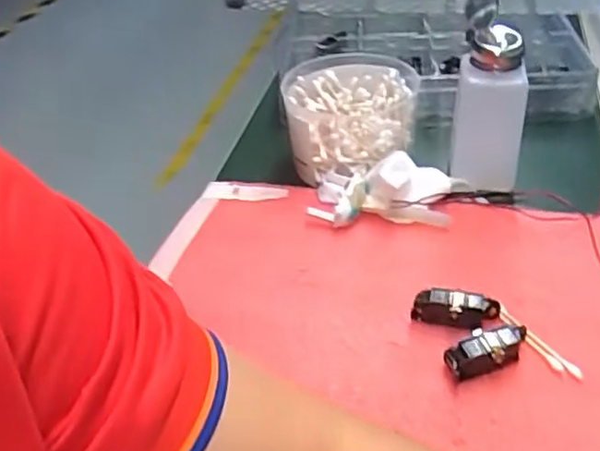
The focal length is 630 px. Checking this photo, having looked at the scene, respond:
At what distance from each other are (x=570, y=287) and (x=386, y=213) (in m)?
0.144

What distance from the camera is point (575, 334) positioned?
0.398 m

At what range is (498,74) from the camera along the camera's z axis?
458 mm

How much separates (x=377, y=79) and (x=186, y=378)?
383 mm

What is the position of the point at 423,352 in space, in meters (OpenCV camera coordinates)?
(0.079, 0.079, 0.400)

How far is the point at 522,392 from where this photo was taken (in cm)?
37.3

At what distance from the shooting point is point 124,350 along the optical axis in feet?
0.739

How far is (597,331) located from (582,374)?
3.8cm

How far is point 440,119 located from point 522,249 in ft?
0.623

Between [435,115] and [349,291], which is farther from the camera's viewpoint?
[435,115]

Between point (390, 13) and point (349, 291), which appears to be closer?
point (349, 291)

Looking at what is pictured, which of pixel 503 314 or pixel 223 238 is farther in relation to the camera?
pixel 223 238

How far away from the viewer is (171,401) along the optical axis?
9.29 inches

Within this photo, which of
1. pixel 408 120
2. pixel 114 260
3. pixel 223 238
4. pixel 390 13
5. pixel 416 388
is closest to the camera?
pixel 114 260

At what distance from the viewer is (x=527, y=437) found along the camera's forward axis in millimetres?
350

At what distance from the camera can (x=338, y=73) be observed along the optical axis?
1.864 feet

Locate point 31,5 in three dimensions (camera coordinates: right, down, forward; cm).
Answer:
(-102.6, -85.5, 249.5)

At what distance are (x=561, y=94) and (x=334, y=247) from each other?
0.923ft

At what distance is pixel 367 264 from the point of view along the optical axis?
462 millimetres

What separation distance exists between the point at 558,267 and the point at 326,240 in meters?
0.169

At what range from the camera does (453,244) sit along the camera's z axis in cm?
47.2

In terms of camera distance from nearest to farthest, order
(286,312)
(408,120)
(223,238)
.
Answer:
(286,312)
(223,238)
(408,120)

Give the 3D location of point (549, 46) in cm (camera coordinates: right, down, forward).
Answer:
(26.0, -18.5, 62.8)
